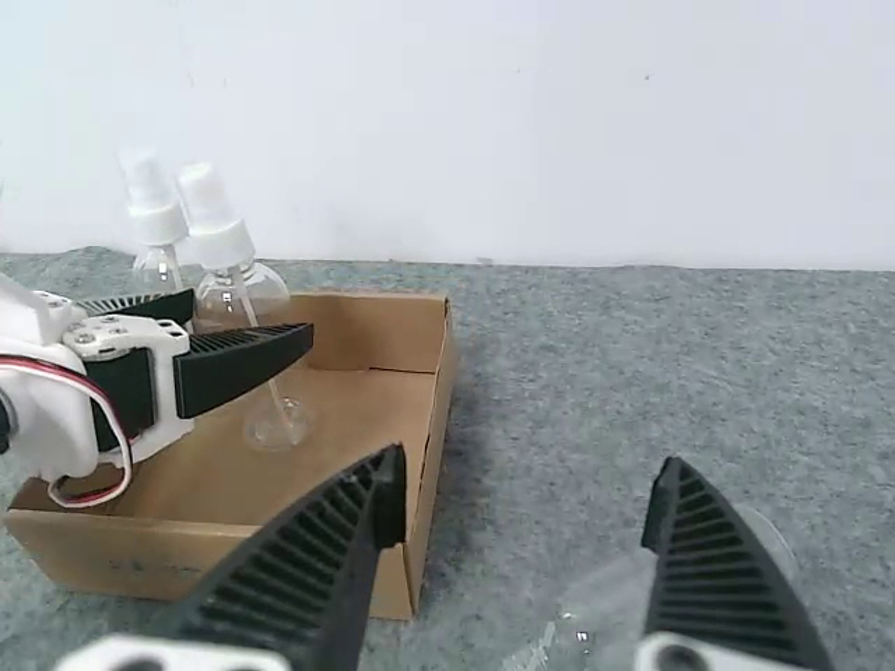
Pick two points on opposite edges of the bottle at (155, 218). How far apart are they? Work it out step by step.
True size ≈ 7.6 cm
Opposite edges: (148, 150), (164, 293)
Size in pixels = √((164 − 148)² + (293 − 150)²) = 144 px
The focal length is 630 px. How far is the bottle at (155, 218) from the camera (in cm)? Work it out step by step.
Depth = focal length × true size ÷ size in pixels = 630 × 7.6 ÷ 144 = 33.2 cm
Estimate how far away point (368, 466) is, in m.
0.119
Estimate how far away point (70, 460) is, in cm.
24.5
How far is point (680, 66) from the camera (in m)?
0.483
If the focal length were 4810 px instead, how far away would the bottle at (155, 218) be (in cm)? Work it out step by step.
Depth = focal length × true size ÷ size in pixels = 4810 × 7.6 ÷ 144 = 253.9 cm
